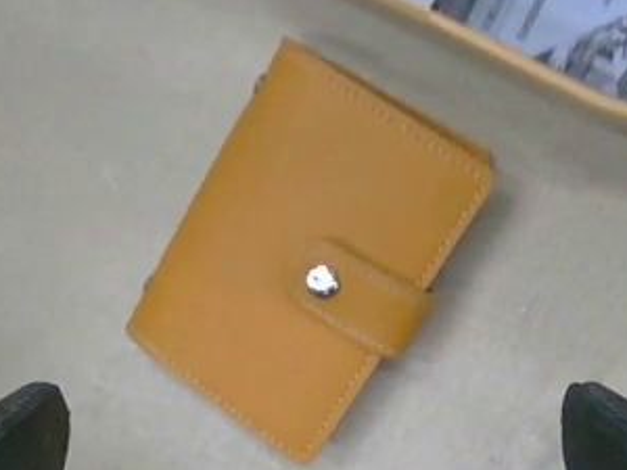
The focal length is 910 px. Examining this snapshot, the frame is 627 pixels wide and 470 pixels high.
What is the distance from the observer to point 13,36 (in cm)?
31.9

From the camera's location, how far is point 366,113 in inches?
10.29

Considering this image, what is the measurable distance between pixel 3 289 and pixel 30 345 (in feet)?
0.073

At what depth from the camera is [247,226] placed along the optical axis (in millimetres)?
273

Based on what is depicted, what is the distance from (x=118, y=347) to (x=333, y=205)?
0.095m

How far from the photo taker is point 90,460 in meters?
0.308

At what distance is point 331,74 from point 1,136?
0.127 metres

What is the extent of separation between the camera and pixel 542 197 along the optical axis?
0.262 metres

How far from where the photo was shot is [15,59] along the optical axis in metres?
0.318

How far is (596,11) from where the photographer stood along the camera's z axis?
247 mm

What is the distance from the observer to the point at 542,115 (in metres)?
0.263

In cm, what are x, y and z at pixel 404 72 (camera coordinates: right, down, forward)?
(2.7, -4.8, 27.5)

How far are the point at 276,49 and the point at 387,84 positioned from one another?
3.7 cm

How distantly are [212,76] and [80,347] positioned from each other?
4.01 inches

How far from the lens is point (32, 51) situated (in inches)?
12.45

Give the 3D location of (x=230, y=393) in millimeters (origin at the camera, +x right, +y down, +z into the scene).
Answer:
(-25, 48, 274)

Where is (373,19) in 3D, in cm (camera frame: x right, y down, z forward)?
(1.8, -6.4, 27.9)
